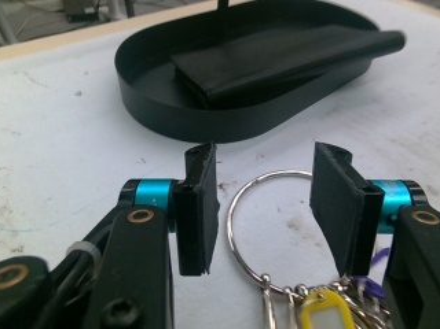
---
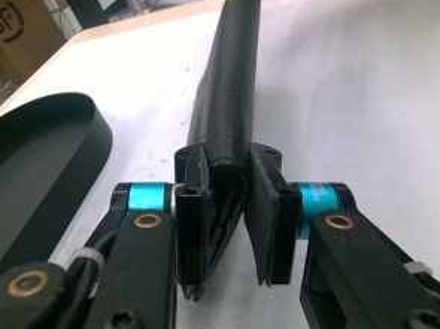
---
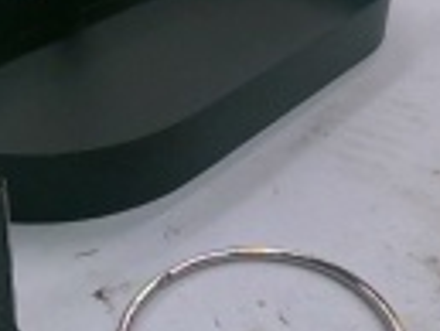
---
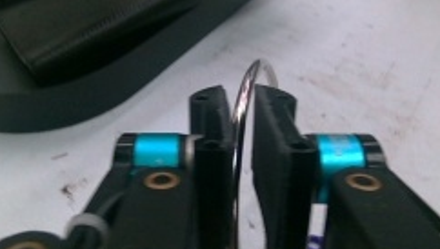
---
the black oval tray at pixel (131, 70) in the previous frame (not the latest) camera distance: 37.1 cm
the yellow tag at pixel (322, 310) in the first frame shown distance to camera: 12.8 cm
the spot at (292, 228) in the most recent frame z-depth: 8.4 cm
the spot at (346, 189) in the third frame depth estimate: 29.4 cm
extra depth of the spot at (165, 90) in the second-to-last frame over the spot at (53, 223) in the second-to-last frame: 8.6 cm
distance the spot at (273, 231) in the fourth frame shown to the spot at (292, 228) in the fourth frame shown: 0.5 cm
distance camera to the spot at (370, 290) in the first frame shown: 13.3 cm
